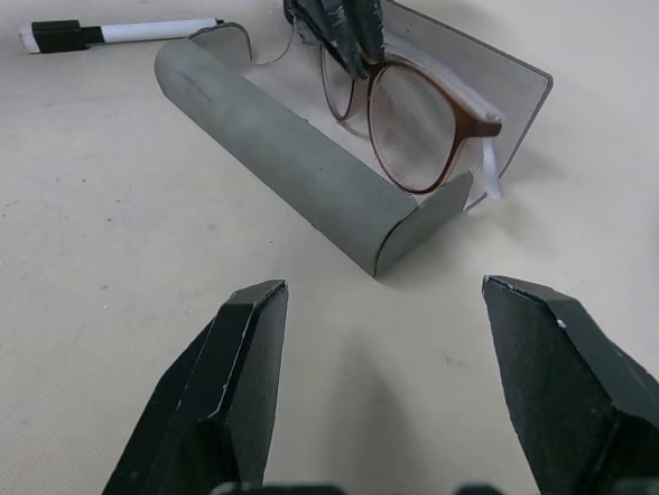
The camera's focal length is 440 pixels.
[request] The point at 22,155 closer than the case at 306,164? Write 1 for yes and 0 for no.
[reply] 0
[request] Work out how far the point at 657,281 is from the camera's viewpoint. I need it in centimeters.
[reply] 16.4 centimeters.
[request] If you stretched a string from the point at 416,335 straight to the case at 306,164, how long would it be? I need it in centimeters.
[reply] 7.0 centimeters.
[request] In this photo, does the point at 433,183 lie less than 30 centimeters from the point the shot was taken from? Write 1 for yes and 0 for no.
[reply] 1
